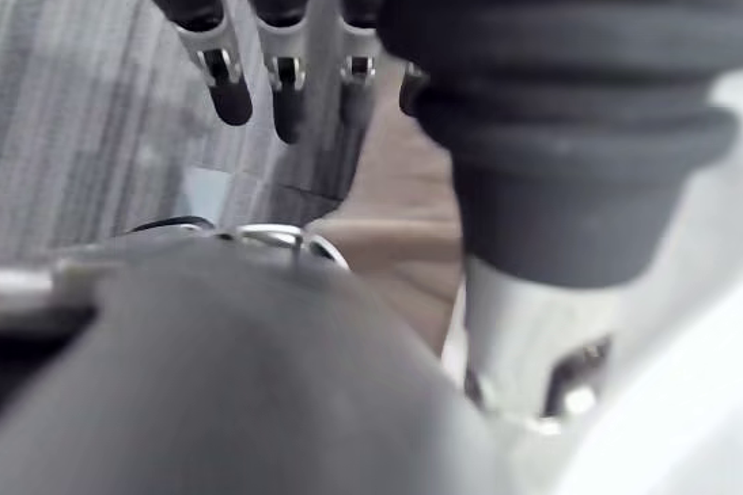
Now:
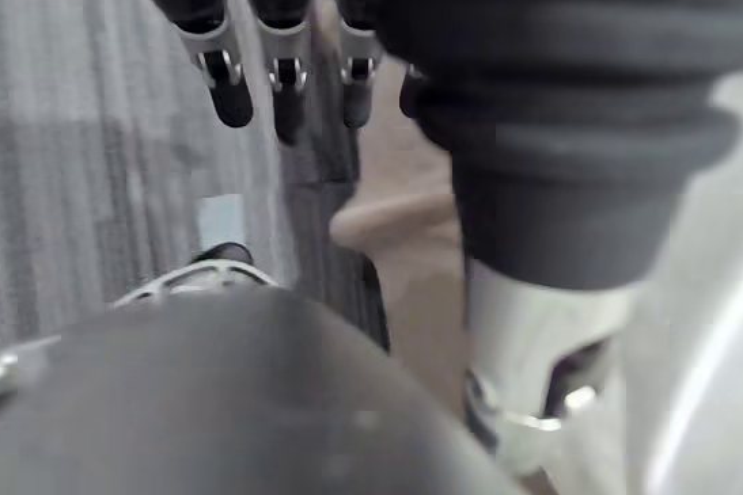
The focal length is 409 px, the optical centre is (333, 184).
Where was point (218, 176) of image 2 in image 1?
[213, 151]
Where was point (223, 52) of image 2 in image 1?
on the gripper
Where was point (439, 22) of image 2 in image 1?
on the gripper
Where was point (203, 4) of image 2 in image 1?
on the gripper
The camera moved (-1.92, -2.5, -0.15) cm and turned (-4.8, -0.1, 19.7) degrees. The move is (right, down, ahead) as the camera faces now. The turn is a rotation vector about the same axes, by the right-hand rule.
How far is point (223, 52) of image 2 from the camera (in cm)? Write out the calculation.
In image 1: it moves with the camera, so can't triangulate
Depth ≈ 13.8 cm
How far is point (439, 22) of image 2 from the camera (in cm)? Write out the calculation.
In image 1: it moves with the camera, so can't triangulate
Depth ≈ 5.6 cm
